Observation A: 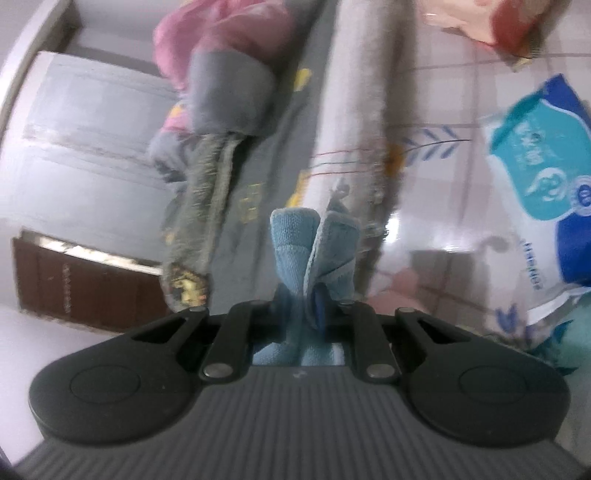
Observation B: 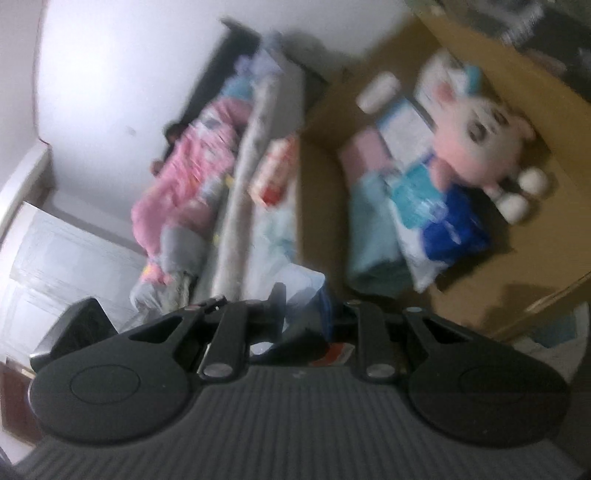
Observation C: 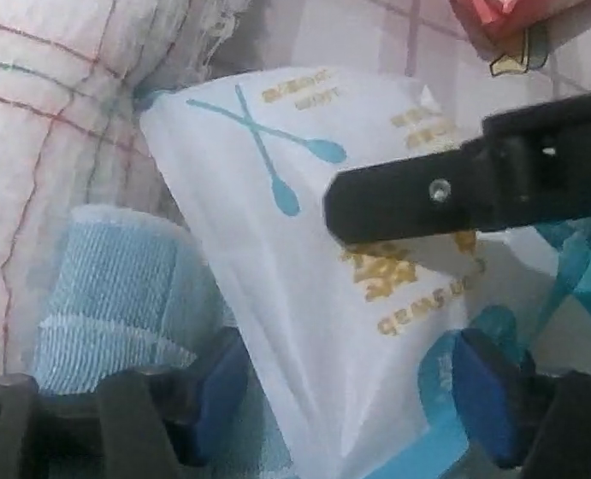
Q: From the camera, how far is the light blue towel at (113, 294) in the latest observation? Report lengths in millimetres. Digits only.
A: 127
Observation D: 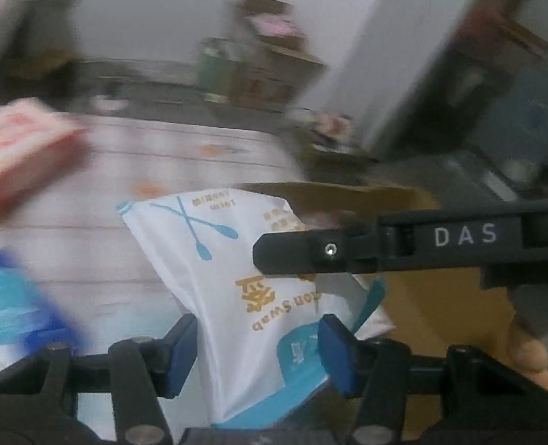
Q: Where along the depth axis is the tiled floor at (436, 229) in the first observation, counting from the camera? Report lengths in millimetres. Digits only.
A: 213
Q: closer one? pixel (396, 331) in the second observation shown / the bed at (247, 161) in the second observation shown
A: pixel (396, 331) in the second observation shown
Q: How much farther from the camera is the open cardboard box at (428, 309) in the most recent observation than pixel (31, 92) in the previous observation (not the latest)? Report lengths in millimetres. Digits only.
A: 342
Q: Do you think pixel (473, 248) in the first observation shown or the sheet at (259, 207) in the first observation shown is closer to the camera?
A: pixel (473, 248) in the first observation shown
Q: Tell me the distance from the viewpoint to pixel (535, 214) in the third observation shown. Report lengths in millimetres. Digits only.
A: 101
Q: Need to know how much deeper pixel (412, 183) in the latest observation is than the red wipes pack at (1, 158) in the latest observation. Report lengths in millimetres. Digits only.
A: 1555
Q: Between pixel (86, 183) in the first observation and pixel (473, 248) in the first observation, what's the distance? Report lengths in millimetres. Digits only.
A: 2891
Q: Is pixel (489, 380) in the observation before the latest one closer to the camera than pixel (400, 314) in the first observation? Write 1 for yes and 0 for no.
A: 0
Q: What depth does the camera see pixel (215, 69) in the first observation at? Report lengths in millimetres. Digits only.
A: 411
